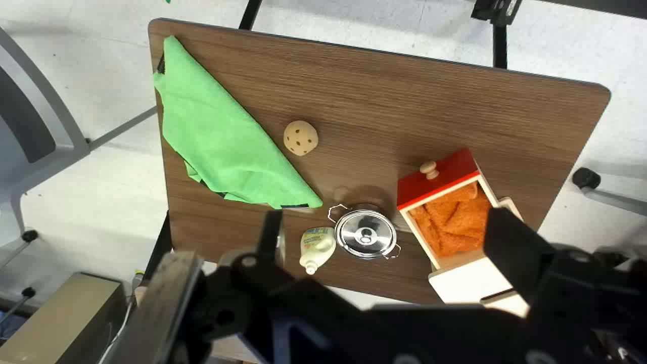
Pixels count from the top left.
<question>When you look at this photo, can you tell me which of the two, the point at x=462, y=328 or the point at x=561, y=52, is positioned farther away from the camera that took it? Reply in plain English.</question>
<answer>Probably the point at x=561, y=52.</answer>
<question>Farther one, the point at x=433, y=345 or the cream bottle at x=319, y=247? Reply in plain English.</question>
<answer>Farther: the cream bottle at x=319, y=247</answer>
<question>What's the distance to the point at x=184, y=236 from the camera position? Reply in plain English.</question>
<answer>It's roughly 29.3 in from the lens.</answer>
